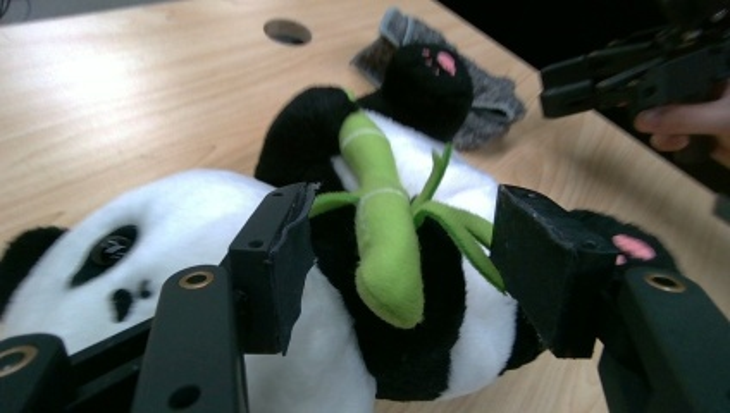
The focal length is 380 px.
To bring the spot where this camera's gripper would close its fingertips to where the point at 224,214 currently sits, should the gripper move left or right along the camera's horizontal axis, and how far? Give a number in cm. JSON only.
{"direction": "left", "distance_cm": 5.6}

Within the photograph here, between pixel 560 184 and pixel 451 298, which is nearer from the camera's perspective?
pixel 451 298

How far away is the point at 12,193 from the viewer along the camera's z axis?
212 millimetres

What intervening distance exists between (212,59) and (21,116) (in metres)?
0.14

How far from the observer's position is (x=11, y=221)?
20.2 cm

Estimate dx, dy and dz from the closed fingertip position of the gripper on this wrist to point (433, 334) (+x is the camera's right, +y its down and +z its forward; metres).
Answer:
(0.015, 0.045, 0.026)

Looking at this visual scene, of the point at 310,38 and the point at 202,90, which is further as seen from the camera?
the point at 310,38

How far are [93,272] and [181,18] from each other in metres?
0.32

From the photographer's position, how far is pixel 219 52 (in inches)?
13.15

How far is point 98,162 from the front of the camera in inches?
9.36

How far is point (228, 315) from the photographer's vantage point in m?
0.06

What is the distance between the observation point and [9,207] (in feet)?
0.68

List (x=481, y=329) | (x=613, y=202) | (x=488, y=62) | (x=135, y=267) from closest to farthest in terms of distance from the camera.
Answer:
(x=135, y=267)
(x=481, y=329)
(x=613, y=202)
(x=488, y=62)

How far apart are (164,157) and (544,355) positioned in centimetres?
28.2

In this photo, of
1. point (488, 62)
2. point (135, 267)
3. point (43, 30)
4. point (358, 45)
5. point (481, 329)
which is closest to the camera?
point (135, 267)

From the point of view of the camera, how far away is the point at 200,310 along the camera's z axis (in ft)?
0.19

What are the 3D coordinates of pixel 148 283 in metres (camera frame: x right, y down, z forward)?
(-0.065, 0.023, 0.112)

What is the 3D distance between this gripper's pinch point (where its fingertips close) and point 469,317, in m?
0.06

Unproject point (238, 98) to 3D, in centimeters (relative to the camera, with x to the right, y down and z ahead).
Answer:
(-10.4, -8.8, 30.5)

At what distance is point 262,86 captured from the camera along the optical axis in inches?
12.64

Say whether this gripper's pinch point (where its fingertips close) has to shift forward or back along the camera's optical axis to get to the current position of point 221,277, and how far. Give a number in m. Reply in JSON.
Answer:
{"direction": "back", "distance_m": 0.045}

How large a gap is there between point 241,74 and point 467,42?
0.30 m

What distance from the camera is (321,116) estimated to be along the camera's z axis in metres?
0.16

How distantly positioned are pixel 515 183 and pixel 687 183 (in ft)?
0.77

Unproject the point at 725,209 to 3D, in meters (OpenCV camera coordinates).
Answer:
(0.386, 0.002, 0.398)

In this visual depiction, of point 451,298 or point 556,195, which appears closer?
point 451,298
